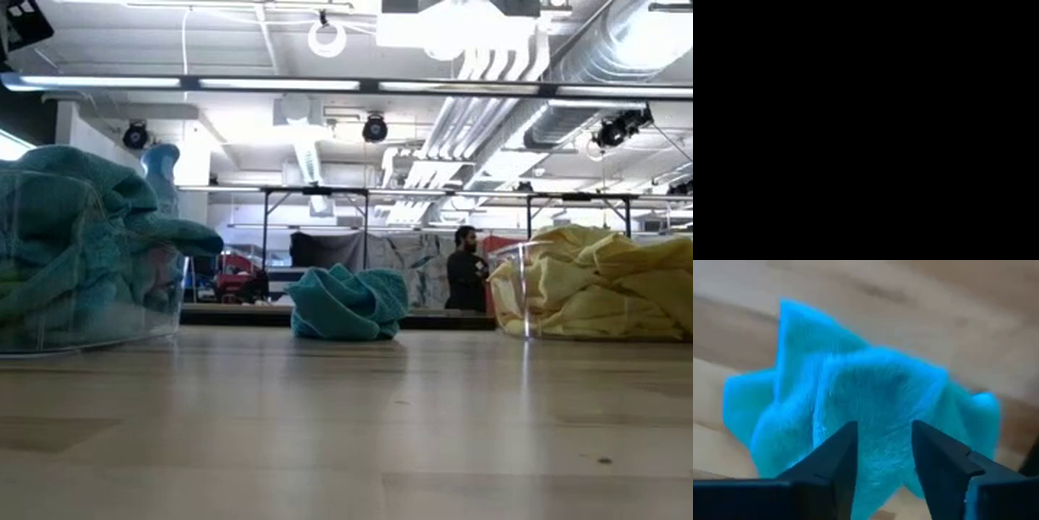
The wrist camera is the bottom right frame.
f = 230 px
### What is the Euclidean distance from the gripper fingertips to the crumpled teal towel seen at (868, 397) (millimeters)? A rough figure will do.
25 mm.

